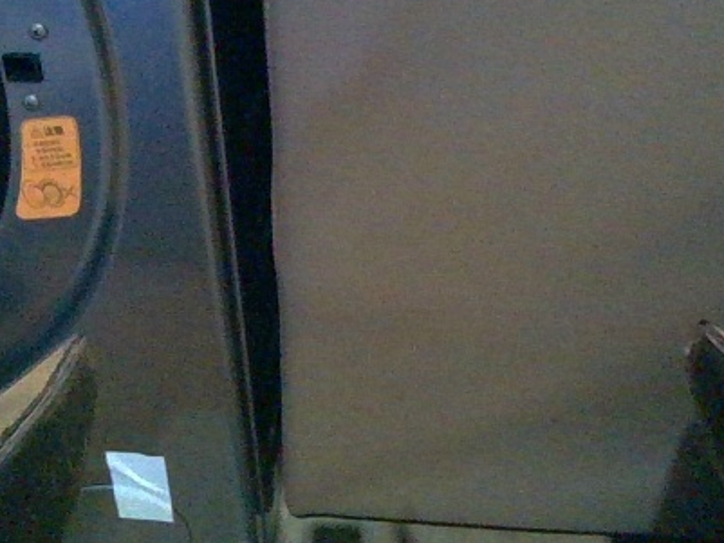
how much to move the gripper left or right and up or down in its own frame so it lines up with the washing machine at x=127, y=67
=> left by 0.098 m; down by 0.052 m
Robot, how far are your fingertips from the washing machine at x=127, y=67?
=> 0.269 m
